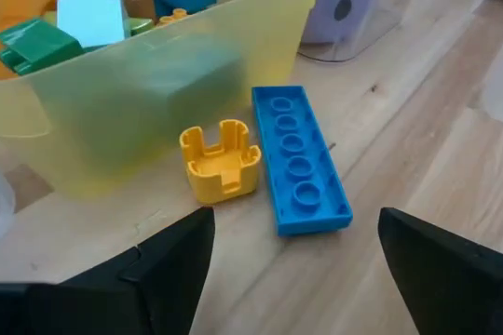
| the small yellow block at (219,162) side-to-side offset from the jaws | 4cm left |
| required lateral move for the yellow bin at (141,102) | left |
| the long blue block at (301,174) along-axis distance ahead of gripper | 4cm |
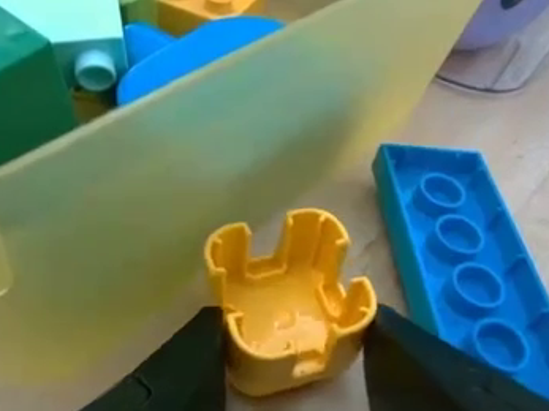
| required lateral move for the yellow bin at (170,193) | left |
